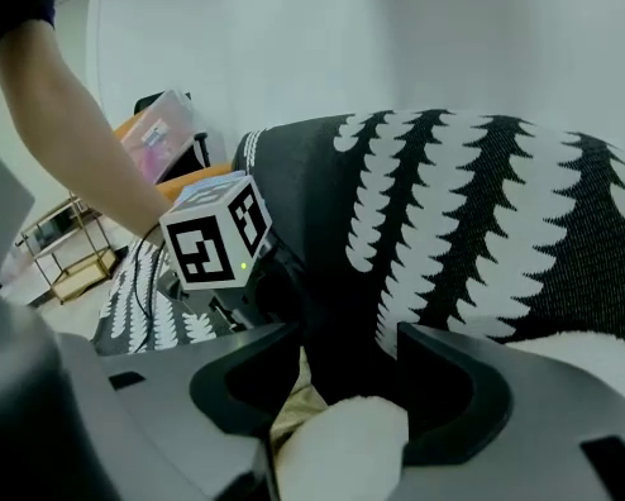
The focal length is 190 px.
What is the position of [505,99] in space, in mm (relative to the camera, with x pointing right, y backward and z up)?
(149, -76, 120)

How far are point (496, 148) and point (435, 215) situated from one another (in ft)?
0.203

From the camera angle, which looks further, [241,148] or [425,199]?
[241,148]

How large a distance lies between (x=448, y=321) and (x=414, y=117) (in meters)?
0.176

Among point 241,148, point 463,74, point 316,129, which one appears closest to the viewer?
point 463,74

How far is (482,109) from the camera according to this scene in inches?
3.82

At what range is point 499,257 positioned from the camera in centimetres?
8.2

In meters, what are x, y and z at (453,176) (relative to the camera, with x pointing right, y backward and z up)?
(0.095, -0.102, 0.050)

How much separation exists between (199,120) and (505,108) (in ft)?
5.226

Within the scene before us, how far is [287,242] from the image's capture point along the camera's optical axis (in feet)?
1.377

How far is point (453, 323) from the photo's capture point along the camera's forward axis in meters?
0.113

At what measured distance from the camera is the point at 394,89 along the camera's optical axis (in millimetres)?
163

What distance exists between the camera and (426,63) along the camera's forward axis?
0.381 ft

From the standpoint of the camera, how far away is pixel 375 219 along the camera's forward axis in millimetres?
172

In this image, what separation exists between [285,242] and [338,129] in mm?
274

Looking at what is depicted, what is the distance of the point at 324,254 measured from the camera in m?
0.276

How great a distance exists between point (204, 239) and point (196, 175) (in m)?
0.852

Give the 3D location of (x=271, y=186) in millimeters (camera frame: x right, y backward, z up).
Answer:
(-102, -449, 152)

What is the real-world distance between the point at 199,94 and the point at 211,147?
39.0 cm

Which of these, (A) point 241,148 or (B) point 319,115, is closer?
(B) point 319,115

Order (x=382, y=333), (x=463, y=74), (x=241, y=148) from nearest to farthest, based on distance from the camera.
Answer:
(x=463, y=74)
(x=382, y=333)
(x=241, y=148)

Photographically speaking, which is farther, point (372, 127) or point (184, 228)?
point (372, 127)

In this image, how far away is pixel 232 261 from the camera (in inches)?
5.67
